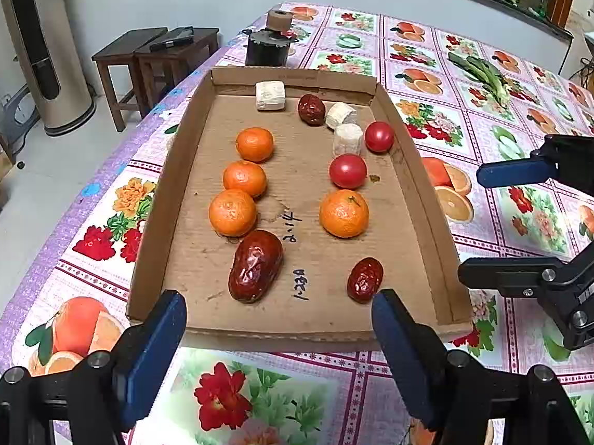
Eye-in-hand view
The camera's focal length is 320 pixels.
If each had a box made to fit it snugly and you swapped their boxes, which would rattle around loosely, the date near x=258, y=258 or the shallow cardboard box near x=183, y=255?
1: the shallow cardboard box 2: the date
Answer: 2
When packing a bag, which of the shallow cardboard box near x=183, y=255 or the date is the less bulky item to fit in?
1: the date 2: the shallow cardboard box
Answer: 1
